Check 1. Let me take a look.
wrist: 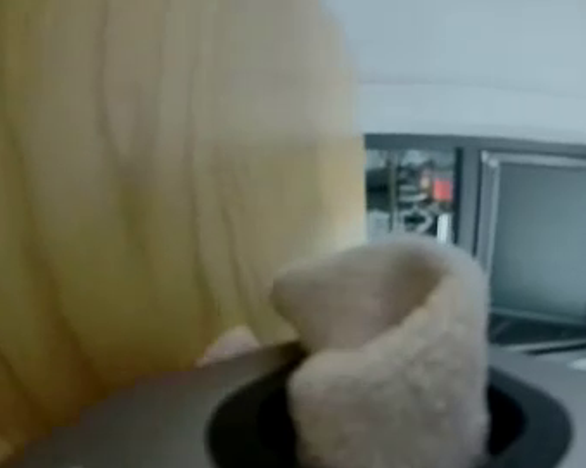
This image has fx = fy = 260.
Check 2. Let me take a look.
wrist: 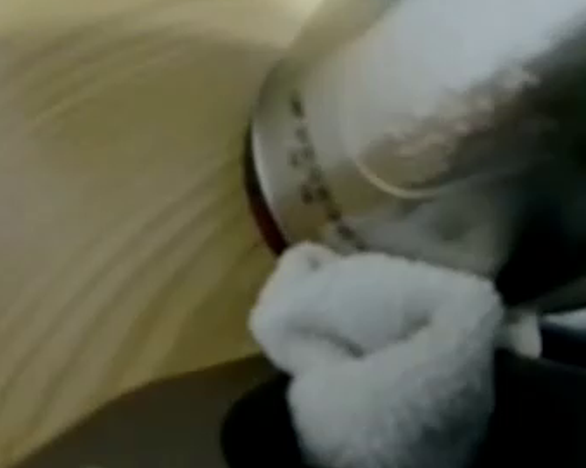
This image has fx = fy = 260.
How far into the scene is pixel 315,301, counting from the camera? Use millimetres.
around 89mm
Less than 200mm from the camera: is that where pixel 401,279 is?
yes
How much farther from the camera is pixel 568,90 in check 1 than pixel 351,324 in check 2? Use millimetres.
256mm
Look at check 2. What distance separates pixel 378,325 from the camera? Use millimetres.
around 79mm
